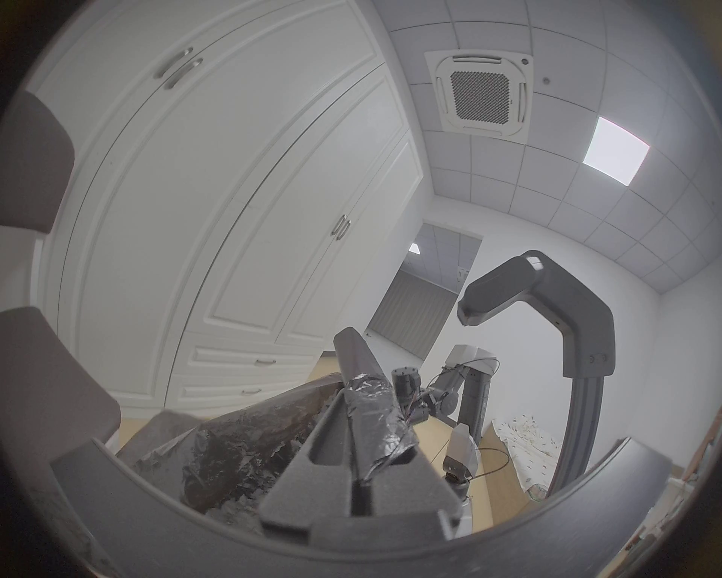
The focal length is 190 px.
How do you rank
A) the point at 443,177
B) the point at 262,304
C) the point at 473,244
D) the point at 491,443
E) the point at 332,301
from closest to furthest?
the point at 262,304 → the point at 332,301 → the point at 491,443 → the point at 443,177 → the point at 473,244

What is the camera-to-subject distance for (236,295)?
595 millimetres

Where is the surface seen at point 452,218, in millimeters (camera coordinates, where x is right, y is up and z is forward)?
(1352, 1047, 2597)

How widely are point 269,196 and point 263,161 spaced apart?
110 mm

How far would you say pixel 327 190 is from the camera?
0.707 metres

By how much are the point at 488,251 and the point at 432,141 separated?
61.15 inches

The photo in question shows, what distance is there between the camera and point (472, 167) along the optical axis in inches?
75.80

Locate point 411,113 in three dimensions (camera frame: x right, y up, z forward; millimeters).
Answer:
(539, 1864, 1584)

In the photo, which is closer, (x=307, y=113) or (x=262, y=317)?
(x=307, y=113)

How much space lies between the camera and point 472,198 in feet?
7.903

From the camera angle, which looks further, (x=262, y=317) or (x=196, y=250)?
(x=262, y=317)

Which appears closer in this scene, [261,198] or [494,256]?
[261,198]

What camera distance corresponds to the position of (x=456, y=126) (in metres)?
1.494

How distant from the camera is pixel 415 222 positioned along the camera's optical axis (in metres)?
2.730

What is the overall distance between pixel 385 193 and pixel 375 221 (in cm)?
16.1

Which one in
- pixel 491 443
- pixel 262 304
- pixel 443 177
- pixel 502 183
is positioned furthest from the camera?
pixel 443 177

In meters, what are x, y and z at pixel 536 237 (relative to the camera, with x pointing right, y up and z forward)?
(2.277, 0.682, 1.935)

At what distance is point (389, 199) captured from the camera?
41.01 inches

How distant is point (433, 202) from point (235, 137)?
302.5 cm

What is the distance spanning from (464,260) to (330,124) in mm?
4324

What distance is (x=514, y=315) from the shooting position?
187.4 cm

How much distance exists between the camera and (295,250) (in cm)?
71.6

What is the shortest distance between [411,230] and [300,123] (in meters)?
2.457
